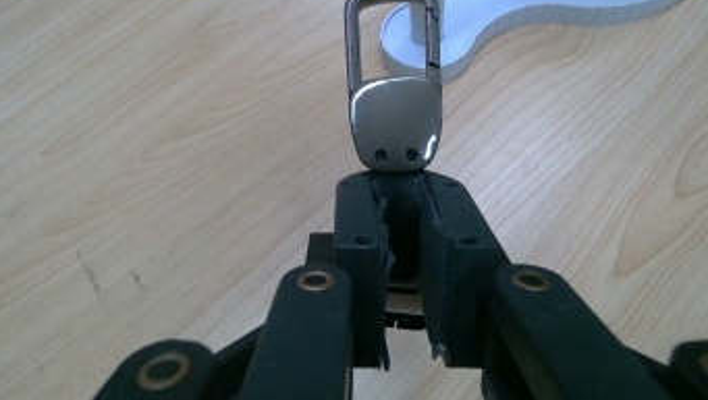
Question: What distance separates the surface at 100,81 from the camera? In cm, please.
Answer: 30.7

Question: What distance separates the surface at 84,112 from the camera? In cm, please.
Answer: 29.8

Question: What distance separates the surface at 189,241 from the camera? In cm, please.
Answer: 25.3

Question: What distance separates the surface at 416,54 from the camera? In cm, please.
Answer: 27.0

Question: What distance separates the surface at 495,119 from the camera? In cm, please.
Answer: 25.9

Question: What distance separates the surface at 594,40 from the camera? In cm, please.
Answer: 27.3

Question: If I'm looking through this camera, how far away is the surface at 138,270? In cm, please.
Answer: 24.9

